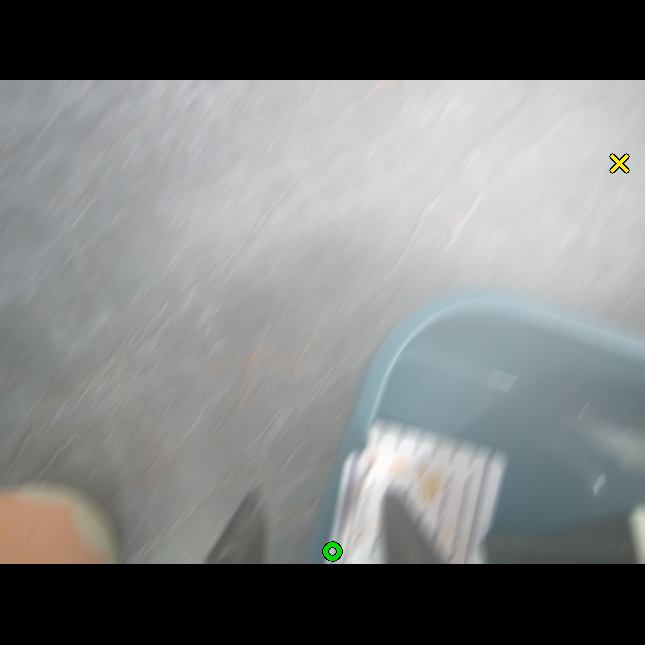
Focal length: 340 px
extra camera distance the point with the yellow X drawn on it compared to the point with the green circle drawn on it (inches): 4
